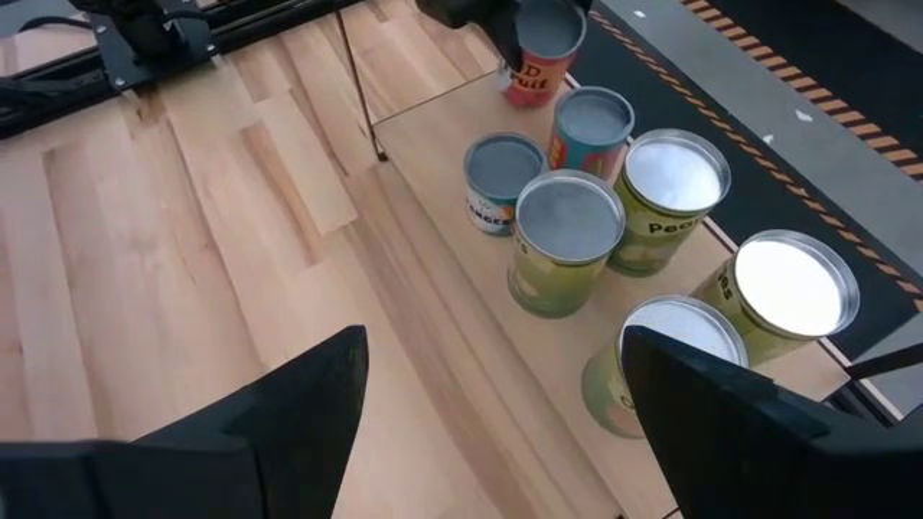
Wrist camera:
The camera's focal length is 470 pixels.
**teleop check: sideways distance from claw to the orange-red can located at (542, 78)?**
right 6.2 cm

**Which way must you shift to be aligned with the yellow-green can located at (674, 179): left or right?**
right

**How much approach distance remains between the fingertips and the orange-red can located at (542, 78)?**
around 34.3 cm

